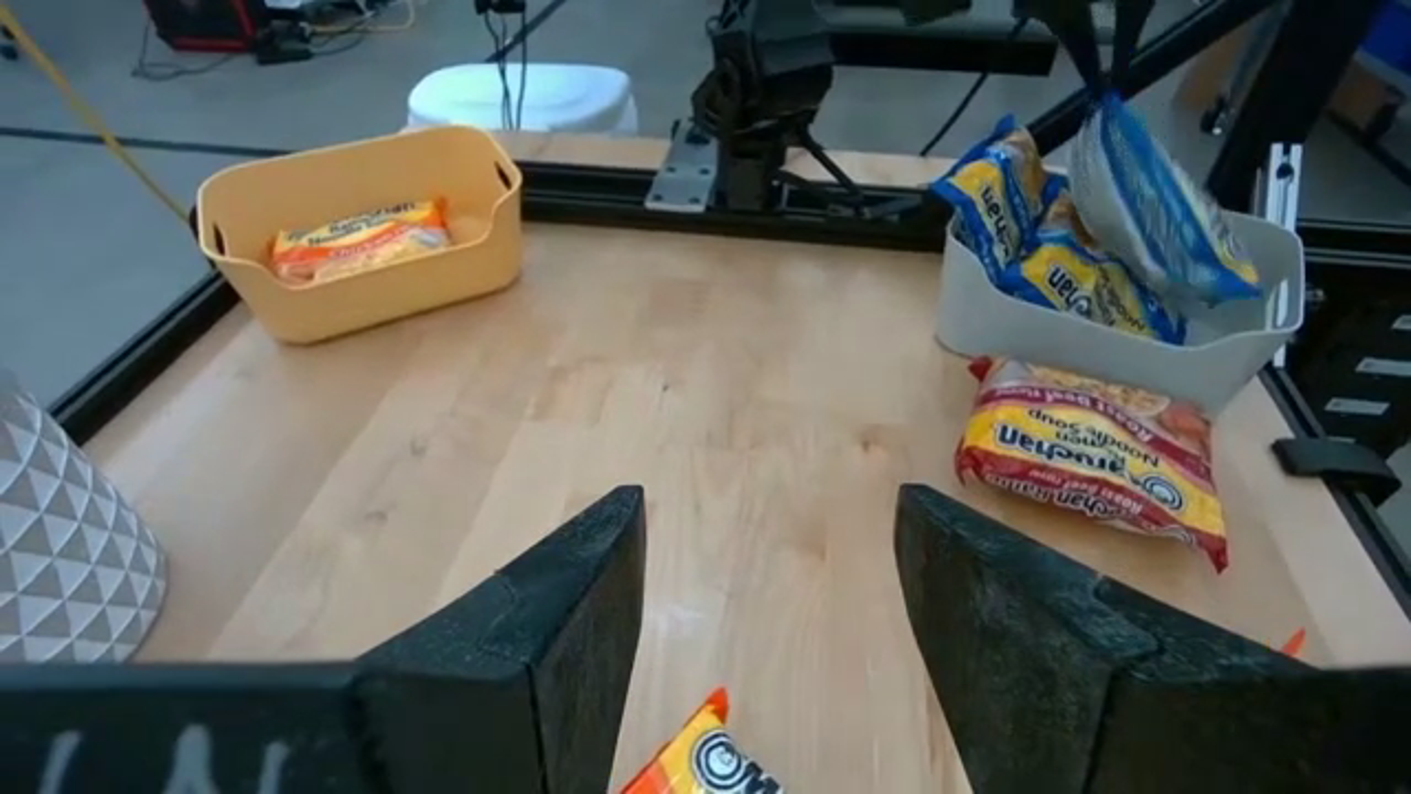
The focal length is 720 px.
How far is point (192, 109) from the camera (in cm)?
285.7
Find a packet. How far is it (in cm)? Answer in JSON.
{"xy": [1081, 442], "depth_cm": 37.1}
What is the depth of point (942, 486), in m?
0.40
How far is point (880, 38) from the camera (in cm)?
81.1
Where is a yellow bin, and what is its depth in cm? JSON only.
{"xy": [296, 190], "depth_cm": 52.7}
